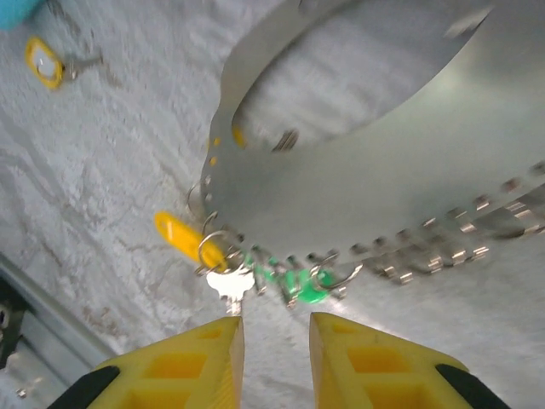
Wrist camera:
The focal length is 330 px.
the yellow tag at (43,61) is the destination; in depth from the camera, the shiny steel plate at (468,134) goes farther
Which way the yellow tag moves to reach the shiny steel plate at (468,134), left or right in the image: right.
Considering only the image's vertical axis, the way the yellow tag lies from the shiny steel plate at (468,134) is up.
